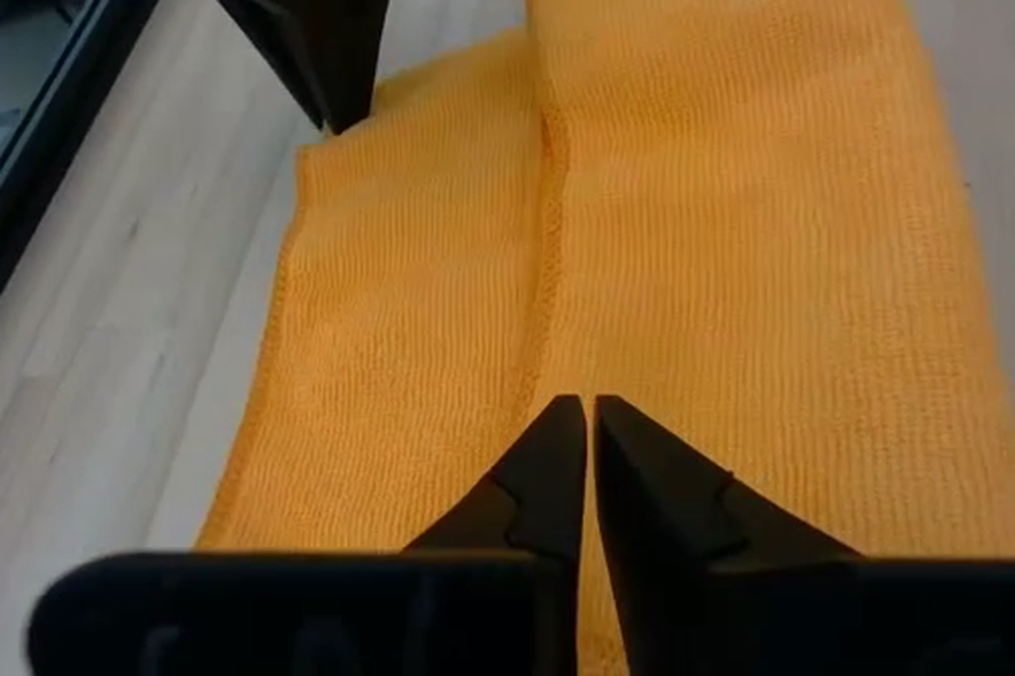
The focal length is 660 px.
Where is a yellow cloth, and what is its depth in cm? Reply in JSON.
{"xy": [636, 208], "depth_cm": 16.9}
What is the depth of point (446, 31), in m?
0.250
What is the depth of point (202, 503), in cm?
19.2
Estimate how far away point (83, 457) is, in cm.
21.6
